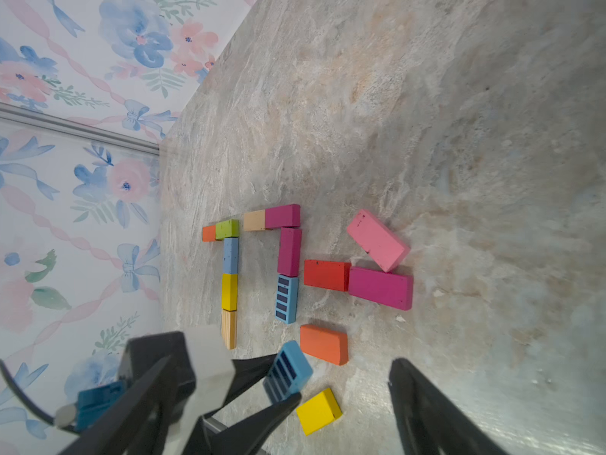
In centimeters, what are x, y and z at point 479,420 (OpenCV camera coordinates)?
(13.9, 14.2, 21.0)

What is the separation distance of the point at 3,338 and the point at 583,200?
3.283ft

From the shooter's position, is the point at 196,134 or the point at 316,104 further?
the point at 196,134

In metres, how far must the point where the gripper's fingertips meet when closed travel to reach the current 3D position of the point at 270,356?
0.137

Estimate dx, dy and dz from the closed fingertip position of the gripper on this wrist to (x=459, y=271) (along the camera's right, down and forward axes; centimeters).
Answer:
(13.8, -1.6, 13.1)

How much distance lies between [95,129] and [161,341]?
936mm

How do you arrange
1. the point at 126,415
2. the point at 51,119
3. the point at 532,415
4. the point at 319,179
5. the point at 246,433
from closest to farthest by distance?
the point at 126,415 → the point at 246,433 → the point at 532,415 → the point at 319,179 → the point at 51,119

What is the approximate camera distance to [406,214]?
0.850 ft

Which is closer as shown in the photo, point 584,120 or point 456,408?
point 456,408

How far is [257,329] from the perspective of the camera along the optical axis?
41.1cm

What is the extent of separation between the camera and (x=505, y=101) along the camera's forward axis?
0.212 metres

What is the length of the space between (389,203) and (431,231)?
0.049m

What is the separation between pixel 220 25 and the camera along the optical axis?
0.528m

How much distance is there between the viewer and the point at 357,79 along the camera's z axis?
0.309 meters

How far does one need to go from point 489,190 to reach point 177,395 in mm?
250

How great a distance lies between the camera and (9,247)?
594 millimetres

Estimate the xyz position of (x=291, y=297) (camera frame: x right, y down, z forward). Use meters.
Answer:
(-0.018, 0.088, 0.344)

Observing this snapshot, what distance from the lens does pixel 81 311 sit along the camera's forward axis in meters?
0.665

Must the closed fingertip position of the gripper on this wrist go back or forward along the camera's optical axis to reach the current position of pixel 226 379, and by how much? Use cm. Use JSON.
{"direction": "forward", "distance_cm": 2.3}

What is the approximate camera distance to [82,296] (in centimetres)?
67.4

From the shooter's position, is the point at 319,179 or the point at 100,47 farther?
the point at 100,47

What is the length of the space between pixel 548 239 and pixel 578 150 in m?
0.058

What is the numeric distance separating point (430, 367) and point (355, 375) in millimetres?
83

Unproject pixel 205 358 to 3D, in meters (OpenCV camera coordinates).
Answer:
(-0.047, 0.059, 0.119)

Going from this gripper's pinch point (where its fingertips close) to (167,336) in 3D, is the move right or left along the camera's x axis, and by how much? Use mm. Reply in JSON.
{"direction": "left", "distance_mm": 61}

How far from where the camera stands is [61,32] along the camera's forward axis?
19.57 inches

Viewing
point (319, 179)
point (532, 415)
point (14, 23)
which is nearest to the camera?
point (532, 415)
